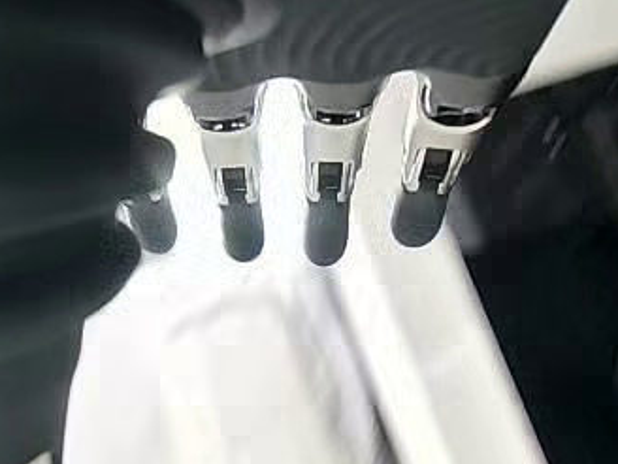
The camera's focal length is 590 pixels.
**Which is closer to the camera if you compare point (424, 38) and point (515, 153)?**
point (424, 38)

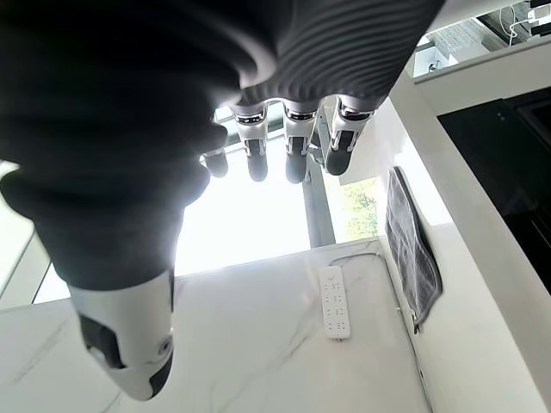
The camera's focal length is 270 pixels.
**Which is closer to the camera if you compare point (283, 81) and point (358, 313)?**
point (283, 81)

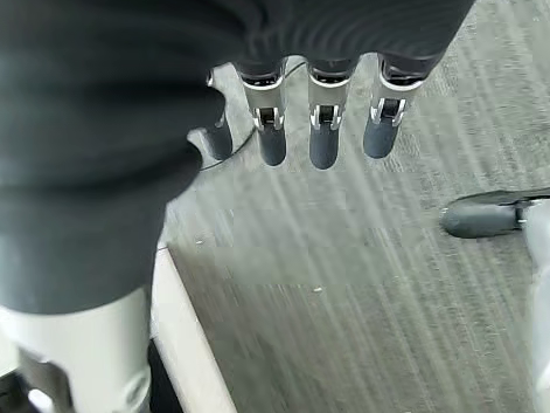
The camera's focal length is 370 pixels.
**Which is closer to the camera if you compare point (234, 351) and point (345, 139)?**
point (345, 139)

